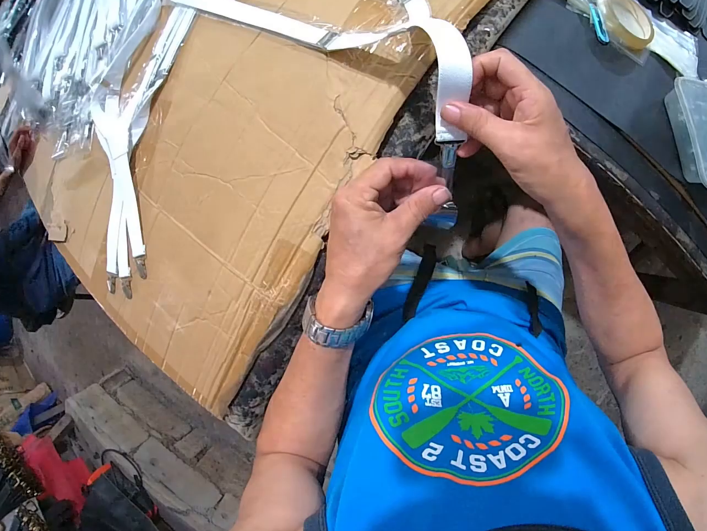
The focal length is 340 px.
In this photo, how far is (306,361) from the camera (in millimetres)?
304

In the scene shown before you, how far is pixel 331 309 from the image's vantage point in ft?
0.917

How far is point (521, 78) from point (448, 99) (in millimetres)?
58

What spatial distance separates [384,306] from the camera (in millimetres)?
497

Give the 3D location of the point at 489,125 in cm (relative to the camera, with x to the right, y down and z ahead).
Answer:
(9.2, -10.0, 21.0)

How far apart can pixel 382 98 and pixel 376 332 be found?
32.2cm

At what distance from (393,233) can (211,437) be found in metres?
1.556

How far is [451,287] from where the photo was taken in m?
0.495

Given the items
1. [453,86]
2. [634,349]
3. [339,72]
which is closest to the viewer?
[453,86]

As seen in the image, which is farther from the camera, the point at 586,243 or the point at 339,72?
the point at 339,72

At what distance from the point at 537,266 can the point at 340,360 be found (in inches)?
15.62

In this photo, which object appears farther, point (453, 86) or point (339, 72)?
point (339, 72)

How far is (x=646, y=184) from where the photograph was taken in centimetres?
32.0

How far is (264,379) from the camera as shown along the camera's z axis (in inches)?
16.42

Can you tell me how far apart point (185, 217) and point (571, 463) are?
48.1cm

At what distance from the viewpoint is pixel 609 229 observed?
205 mm

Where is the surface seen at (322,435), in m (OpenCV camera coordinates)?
(-0.037, 0.177, 0.324)

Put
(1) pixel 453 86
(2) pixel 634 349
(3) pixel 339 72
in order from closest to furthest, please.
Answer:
(1) pixel 453 86
(2) pixel 634 349
(3) pixel 339 72

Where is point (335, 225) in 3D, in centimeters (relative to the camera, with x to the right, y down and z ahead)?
(-1.5, -3.2, 27.4)

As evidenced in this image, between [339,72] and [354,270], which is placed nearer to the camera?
[354,270]

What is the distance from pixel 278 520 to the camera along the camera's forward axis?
7.80 inches

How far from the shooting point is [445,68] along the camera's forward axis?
0.202m

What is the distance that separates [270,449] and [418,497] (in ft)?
0.609
